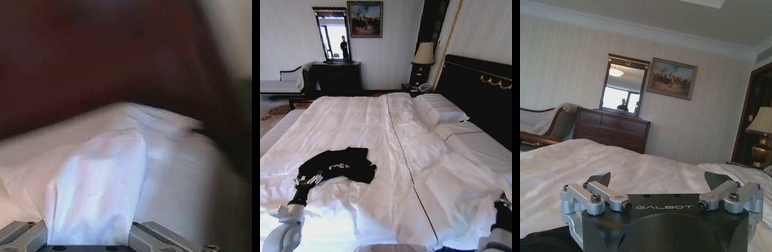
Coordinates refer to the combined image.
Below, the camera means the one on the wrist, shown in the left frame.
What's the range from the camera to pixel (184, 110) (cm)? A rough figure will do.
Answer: That's 88 cm.
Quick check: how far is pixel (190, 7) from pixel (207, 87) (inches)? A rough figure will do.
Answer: ~7 in
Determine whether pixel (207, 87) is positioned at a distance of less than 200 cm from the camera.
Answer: Yes.
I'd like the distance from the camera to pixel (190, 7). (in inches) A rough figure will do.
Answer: 31 in from the camera.
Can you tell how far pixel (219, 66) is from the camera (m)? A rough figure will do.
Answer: It's roughly 0.84 m from the lens.
